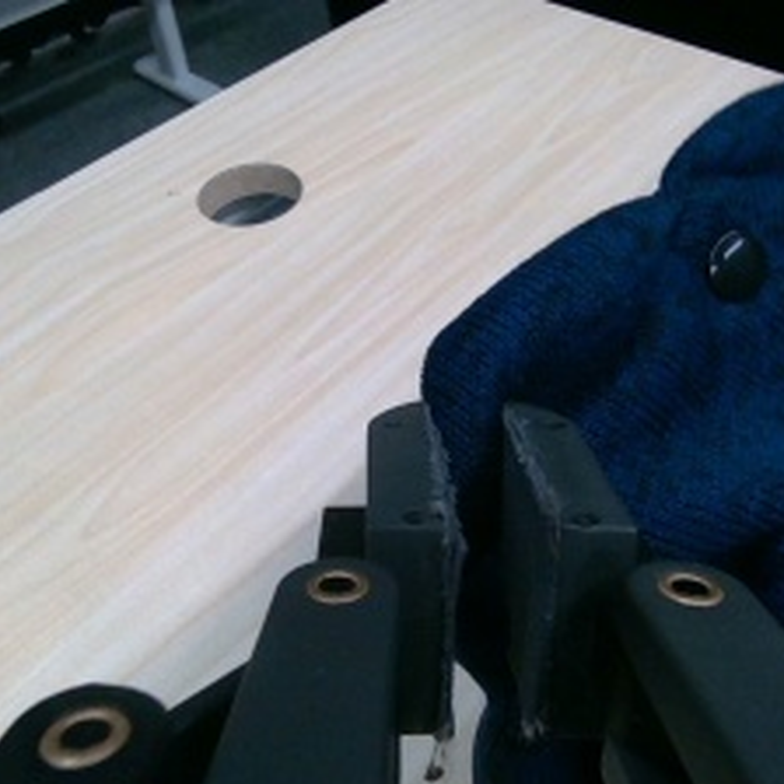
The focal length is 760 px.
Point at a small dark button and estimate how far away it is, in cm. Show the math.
Location: (733, 260)
Endpoints: (736, 232), (736, 299)
Span in the image = 299 - 232 = 67 px
Physical span: about 1.0 cm
Depth = focal length * physical span / span in the image = 760 * 1.0 / 67 = 11.3 cm
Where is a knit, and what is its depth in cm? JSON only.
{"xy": [481, 411], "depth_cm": 9.5}
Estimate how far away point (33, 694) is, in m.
0.22
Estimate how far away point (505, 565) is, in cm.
9.4
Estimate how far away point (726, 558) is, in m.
0.10
